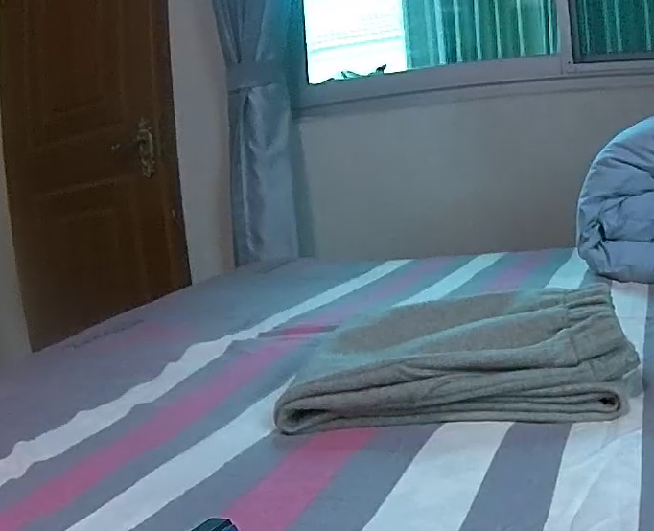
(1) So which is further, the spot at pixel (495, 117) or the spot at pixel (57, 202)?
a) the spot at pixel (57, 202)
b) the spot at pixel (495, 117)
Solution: a
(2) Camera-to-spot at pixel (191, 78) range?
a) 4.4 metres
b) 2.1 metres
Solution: b
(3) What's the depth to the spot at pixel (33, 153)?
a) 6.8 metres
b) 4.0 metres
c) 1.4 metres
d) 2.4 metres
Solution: d
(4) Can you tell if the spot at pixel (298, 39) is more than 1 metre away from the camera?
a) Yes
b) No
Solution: a
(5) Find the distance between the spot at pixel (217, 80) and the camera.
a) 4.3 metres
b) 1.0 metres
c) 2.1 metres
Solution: c
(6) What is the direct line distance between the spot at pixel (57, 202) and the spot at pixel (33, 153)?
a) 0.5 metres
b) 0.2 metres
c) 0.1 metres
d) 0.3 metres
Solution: b
